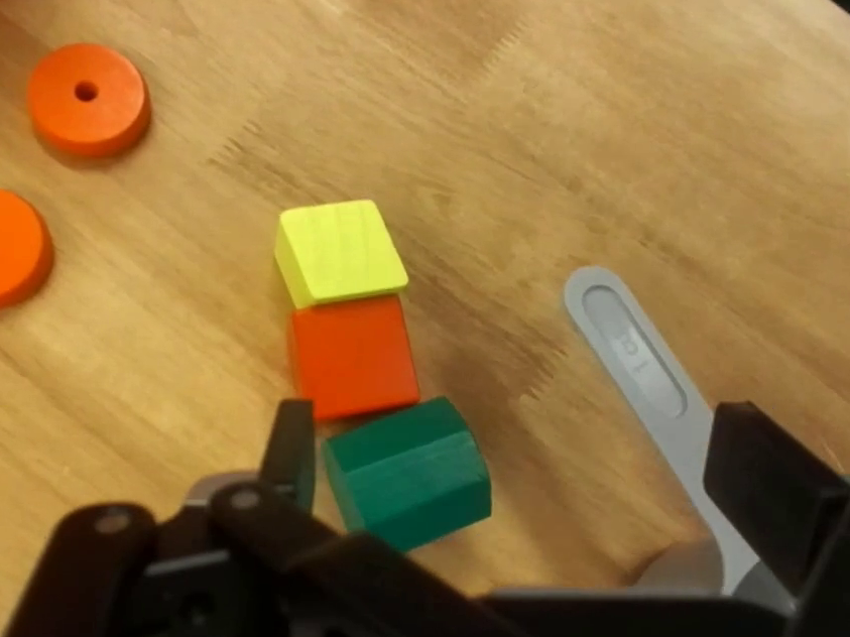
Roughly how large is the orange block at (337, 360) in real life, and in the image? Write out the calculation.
Physical size: about 3.4 cm
Edge pixels: (294, 368), (410, 347)
Size in the image = sqrt((410 - 294)^2 + (368 - 347)^2) = 118 px
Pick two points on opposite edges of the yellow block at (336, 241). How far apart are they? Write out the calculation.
Physical size: about 2.9 cm
Edge pixels: (330, 203), (347, 300)
Size in the image = sqrt((347 - 330)^2 + (300 - 203)^2) = 98 px
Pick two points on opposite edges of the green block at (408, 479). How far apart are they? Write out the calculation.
Physical size: about 3.6 cm
Edge pixels: (385, 418), (432, 539)
Size in the image = sqrt((432 - 385)^2 + (539 - 418)^2) = 130 px
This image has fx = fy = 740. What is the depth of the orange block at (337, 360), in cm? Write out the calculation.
Distance = focal length * physical size / size in the image = 740 * 3.4 / 118 = 21.3 cm
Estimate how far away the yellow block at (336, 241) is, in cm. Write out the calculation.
Distance = focal length * physical size / size in the image = 740 * 2.9 / 98 = 21.9 cm
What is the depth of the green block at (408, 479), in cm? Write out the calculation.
Distance = focal length * physical size / size in the image = 740 * 3.6 / 130 = 20.5 cm
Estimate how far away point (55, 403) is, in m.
0.222
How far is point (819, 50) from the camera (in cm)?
30.1
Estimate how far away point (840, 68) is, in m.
0.300
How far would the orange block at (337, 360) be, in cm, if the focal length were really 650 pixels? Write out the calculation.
Distance = focal length * physical size / size in the image = 650 * 3.4 / 118 = 18.7 cm
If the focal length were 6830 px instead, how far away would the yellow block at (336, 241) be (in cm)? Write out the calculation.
Distance = focal length * physical size / size in the image = 6830 * 2.9 / 98 = 202.1 cm
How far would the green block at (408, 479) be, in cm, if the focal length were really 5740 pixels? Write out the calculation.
Distance = focal length * physical size / size in the image = 5740 * 3.6 / 130 = 159.0 cm
